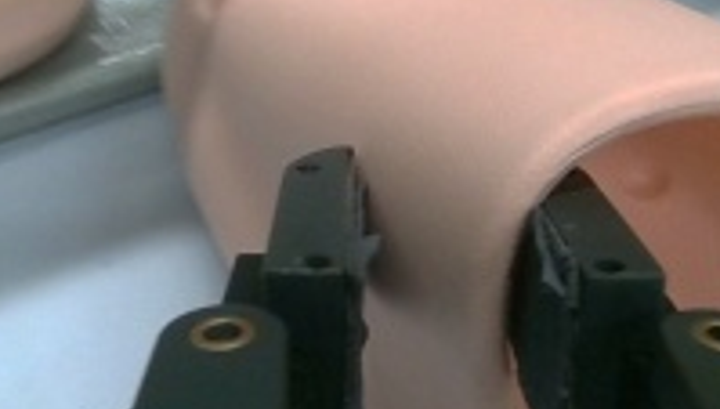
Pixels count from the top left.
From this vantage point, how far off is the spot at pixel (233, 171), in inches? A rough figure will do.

Around 6 in.

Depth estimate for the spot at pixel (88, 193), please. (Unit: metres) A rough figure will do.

Somewhere near 0.18 m.

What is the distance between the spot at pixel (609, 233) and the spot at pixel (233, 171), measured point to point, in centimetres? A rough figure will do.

The distance is about 8 cm.

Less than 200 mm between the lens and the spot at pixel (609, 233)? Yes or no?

Yes

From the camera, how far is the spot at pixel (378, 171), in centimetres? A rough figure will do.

It's about 10 cm away.

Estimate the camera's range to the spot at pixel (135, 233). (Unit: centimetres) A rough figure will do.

It's about 17 cm away.

